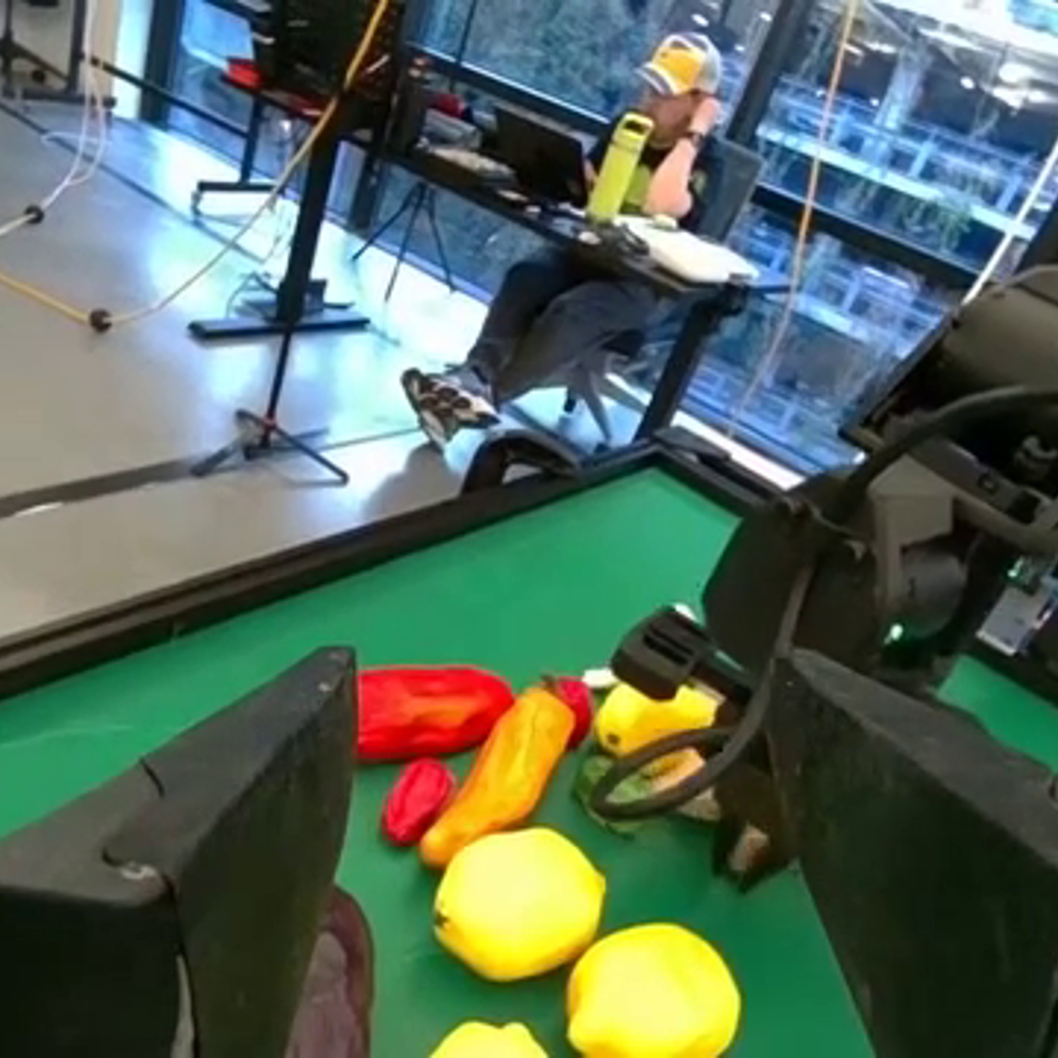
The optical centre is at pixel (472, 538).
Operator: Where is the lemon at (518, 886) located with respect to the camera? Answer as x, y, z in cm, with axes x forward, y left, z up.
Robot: (34.0, -1.6, -12.5)
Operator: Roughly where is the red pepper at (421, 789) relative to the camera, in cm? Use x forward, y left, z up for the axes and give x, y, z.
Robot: (39.8, 2.2, -10.5)
